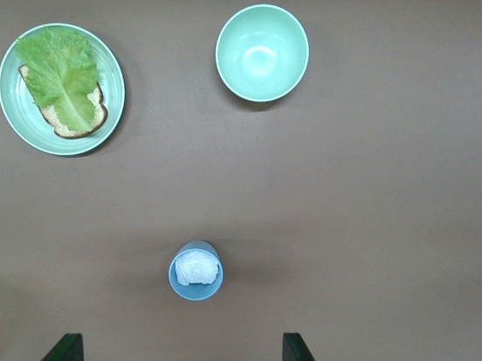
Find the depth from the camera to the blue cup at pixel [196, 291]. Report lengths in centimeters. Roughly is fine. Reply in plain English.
That's 52 centimeters.
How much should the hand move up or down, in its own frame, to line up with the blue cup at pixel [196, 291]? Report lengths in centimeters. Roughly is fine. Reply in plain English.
It's 9 centimeters down.
